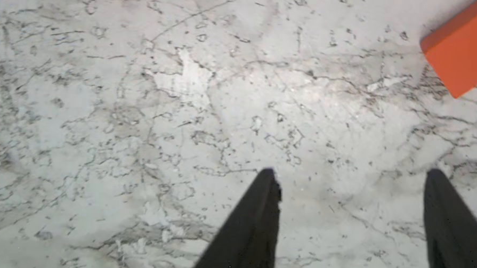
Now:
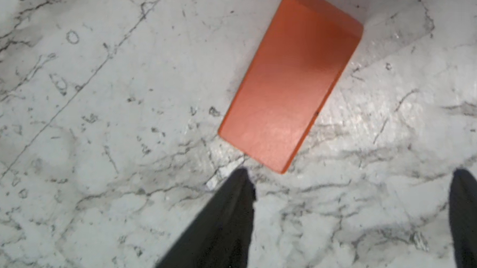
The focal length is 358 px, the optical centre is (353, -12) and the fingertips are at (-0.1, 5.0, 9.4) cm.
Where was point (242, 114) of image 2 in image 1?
[450, 48]
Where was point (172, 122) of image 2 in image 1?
[367, 30]
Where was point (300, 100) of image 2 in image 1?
out of view
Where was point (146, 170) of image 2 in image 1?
[324, 58]
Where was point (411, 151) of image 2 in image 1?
out of view
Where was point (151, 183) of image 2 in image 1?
[322, 69]
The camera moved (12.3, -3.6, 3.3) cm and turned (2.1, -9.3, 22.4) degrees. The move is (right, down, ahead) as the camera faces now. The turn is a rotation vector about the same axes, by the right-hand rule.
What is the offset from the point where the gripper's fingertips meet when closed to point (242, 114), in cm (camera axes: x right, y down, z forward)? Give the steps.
Same point in image 1: (450, 48)
Lens distortion: small
With the camera's turn undone = (450, 48) rotated by (-2.1, 9.3, -22.4) degrees = (535, 9)
Disparity in x = 535 - 242 = 293 px
Pixels from centre = 535 - 353 = 182 px
Depth = (focal length · move right - pixels from centre · move ahead) / disparity = (358 · 12.3 - 182 · 3.3) / 293 = (4403.4 - 600.6) / 293 = 3802.8 / 293 = 13.0 cm
Right of the camera ≈ -4.0 cm
Down from the camera ≈ 4.3 cm
From the fingertips = (right, down, depth) - fingertips = (-4.0, 4.3, 13.0) - (-0.1, 5.0, 9.4) = (-3.9, -0.7, 3.6) cm
Would closing now pinch that exact spot? no
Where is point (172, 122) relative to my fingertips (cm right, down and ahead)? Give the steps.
Same point in image 1: (367, 30)
Lens distortion: small
With the camera's turn undone = (367, 30) rotated by (-2.1, 9.3, -22.4) degrees = (443, 24)
Disparity in x = 443 - 172 = 271 px
Pixels from centre = 443 - 353 = 90 px
Depth = (focal length · move right - pixels from centre · move ahead) / disparity = (358 · 12.3 - 90 · 3.3) / 271 = (4403.4 - 297) / 271 = 4106.4 / 271 = 15.2 cm
Right of the camera ≈ -7.7 cm
Down from the camera ≈ 5.3 cm
From the fingertips = (right, down, depth) - fingertips = (-7.7, 5.3, 15.2) - (-0.1, 5.0, 9.4) = (-7.6, 0.3, 5.8) cm
Would closing now pinch that exact spot? no
